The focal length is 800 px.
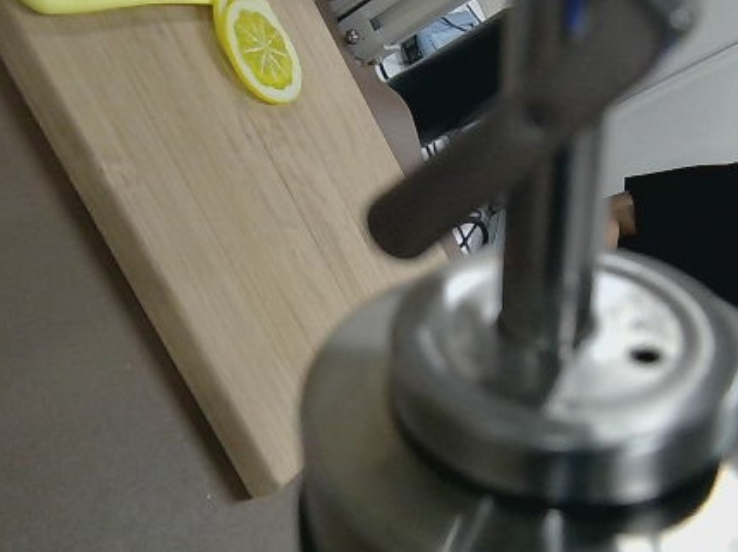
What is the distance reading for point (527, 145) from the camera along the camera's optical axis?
117 millimetres

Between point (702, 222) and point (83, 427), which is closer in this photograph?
point (83, 427)

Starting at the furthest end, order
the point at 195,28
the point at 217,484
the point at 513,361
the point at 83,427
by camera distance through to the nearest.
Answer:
the point at 195,28
the point at 217,484
the point at 83,427
the point at 513,361

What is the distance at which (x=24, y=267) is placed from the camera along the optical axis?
29.5 centimetres

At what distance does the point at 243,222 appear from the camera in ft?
1.229

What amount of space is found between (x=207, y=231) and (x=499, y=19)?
41.5 cm

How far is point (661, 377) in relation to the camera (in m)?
0.124

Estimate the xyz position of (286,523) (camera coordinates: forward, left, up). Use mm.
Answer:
(346, 35, -106)

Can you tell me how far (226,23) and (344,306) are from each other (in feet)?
0.505

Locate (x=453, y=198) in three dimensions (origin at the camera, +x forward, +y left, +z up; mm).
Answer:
(126, -13, 12)

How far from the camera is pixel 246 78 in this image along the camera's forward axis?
0.407 metres

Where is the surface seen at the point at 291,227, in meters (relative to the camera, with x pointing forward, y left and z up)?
(0.402, 0.038, 0.024)

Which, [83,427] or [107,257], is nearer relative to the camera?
[83,427]

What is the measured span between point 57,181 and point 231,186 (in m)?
0.080

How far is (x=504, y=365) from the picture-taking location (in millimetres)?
129

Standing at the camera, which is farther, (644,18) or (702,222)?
(702,222)

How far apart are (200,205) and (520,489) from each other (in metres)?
0.264

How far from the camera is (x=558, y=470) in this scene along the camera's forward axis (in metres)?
0.116

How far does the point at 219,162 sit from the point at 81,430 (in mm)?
143

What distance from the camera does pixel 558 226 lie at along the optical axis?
0.400ft

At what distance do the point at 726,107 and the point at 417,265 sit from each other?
1.997 meters

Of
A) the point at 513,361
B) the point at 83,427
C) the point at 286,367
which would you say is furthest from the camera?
the point at 286,367

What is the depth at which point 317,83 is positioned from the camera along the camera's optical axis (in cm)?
47.6
